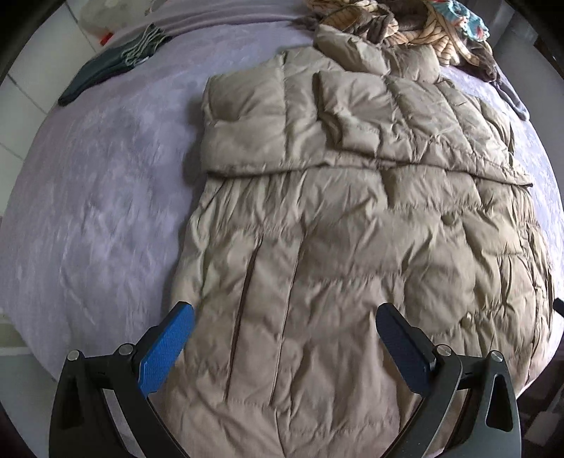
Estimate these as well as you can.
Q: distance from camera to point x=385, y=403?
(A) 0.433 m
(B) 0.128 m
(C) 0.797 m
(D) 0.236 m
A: B
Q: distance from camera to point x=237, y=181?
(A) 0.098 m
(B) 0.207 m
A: B
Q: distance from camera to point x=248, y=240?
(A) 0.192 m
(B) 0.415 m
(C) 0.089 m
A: A
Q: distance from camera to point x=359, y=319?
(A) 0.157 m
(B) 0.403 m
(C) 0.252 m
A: A
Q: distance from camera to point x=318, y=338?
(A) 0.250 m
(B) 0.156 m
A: B
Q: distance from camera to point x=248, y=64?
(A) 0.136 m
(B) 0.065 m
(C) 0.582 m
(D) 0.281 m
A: D
